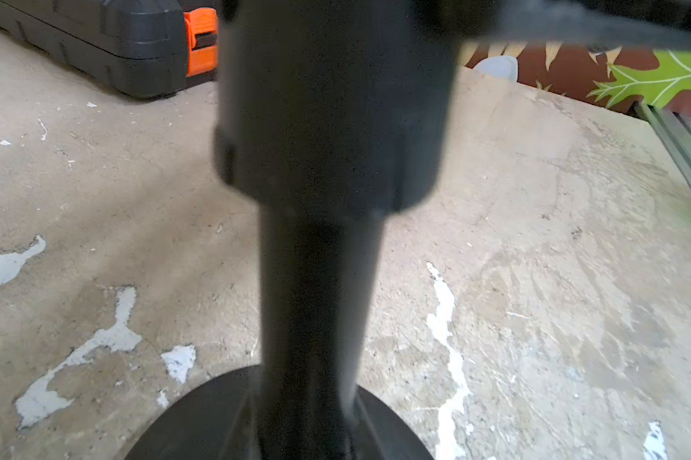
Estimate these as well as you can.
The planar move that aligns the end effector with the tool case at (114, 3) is 0.139 m left and 0.067 m up.
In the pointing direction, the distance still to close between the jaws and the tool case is 0.258 m.
